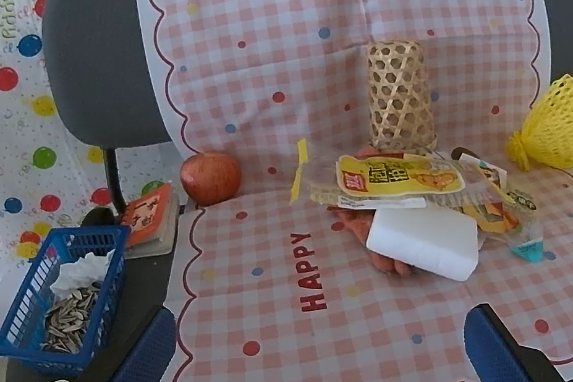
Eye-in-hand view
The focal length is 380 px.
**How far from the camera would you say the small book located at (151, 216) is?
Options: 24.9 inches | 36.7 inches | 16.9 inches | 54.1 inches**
16.9 inches

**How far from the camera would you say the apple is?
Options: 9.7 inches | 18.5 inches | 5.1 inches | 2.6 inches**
18.5 inches

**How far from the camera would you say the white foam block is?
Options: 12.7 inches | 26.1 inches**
12.7 inches

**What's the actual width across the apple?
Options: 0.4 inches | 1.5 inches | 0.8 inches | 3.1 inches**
3.1 inches

